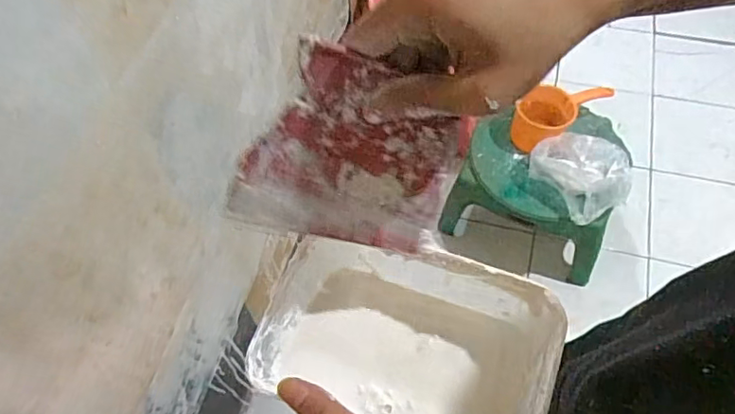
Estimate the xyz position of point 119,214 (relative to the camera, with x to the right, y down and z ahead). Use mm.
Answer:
(-316, 10, 702)

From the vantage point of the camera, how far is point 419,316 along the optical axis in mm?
379

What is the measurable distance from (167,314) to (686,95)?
158.3 cm

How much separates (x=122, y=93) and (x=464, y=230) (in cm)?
102.7

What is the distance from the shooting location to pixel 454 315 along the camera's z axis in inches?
14.78

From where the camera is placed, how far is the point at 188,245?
881 mm

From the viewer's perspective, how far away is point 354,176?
313 millimetres

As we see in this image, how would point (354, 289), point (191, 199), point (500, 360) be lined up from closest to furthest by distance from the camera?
point (500, 360), point (354, 289), point (191, 199)

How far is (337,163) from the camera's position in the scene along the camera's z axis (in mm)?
306

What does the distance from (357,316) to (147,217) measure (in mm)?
488

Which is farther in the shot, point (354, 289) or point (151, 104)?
point (151, 104)

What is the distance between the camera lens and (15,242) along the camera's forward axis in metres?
0.55

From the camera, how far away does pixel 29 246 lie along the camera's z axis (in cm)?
56.7

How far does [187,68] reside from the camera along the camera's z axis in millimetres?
777

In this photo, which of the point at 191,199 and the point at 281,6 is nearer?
the point at 191,199

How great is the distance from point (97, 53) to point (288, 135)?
1.363 feet

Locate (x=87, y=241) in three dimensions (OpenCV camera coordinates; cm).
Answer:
(-33.3, 4.1, 65.4)

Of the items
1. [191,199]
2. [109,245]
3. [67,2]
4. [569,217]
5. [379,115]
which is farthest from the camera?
[569,217]

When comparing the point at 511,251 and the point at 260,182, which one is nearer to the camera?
the point at 260,182

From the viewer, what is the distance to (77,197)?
2.035 ft

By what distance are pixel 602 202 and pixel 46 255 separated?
3.491 ft

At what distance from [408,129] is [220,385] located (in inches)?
37.96

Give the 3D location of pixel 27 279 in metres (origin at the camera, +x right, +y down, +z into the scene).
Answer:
(-0.353, 0.075, 0.571)
